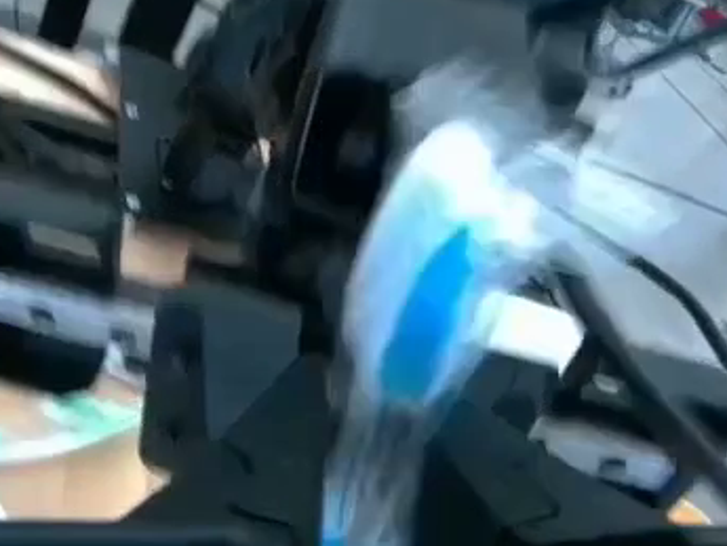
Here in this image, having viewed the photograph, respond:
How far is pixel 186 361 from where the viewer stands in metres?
0.14

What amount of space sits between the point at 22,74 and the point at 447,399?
53.8cm

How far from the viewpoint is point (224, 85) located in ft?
1.39

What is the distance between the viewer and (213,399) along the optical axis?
0.14 metres

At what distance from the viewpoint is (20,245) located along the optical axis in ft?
0.51

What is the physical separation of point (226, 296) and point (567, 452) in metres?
0.09

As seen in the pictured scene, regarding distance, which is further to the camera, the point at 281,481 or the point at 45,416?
the point at 45,416

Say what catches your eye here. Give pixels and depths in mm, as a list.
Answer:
- blue toothbrush (420,315): 85 mm

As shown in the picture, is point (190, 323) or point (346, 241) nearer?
point (190, 323)

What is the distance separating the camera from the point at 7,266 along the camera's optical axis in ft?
0.51

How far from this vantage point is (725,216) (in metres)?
4.30

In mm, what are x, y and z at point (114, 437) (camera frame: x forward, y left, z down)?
(361, 136, 90)

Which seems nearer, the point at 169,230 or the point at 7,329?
the point at 7,329

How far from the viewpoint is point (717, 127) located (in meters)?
5.46

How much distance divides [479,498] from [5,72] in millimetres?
555

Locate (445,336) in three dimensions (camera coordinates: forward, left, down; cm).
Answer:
(8.5, -1.0, 0.8)

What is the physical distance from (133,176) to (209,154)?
58mm

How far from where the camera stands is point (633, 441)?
0.17 meters
